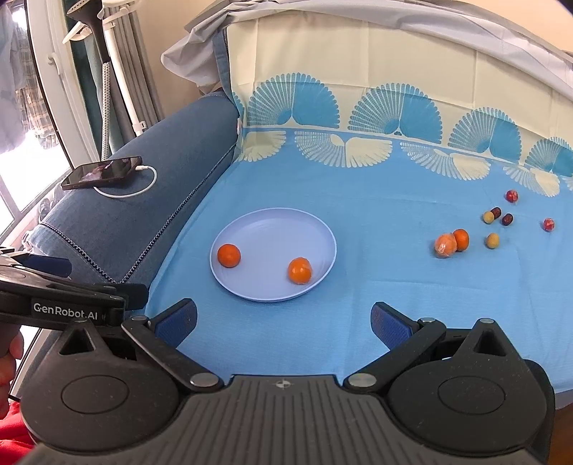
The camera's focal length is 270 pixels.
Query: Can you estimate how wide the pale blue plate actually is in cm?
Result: around 20.2 cm
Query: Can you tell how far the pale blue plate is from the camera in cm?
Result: around 46.8 cm
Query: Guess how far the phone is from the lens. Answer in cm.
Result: around 37.9 cm
